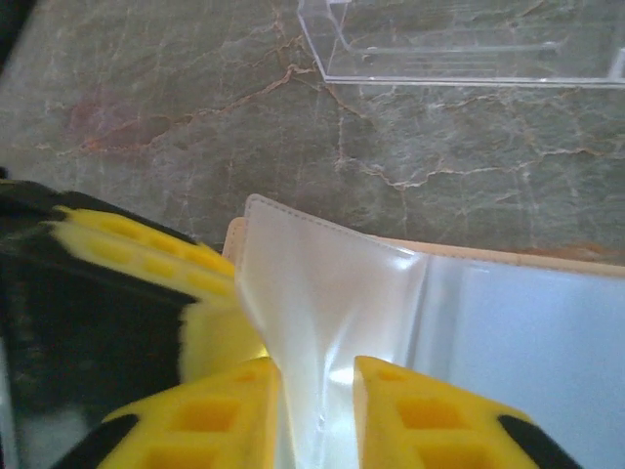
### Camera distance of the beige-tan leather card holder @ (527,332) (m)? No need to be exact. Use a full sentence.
The beige-tan leather card holder @ (527,332) is at a depth of 0.10 m.

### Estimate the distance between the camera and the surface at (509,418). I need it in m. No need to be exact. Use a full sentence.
The picture puts the surface at (509,418) at a depth of 0.06 m.

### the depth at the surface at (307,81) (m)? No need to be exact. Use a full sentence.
The camera is separated from the surface at (307,81) by 0.16 m.

